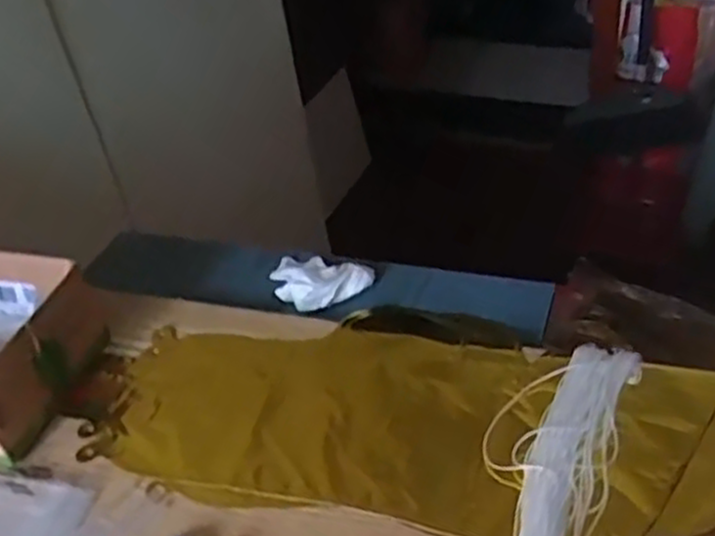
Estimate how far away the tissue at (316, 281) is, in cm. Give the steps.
Opposite edges: (269, 278), (375, 278)
Real span ≈ 8.4 cm
Span in pixels = 375 − 269 = 106 px
Focal length ≈ 790 px
Distance from the camera = focal length × real span / span in pixels = 790 × 8.4 / 106 = 62.6 cm
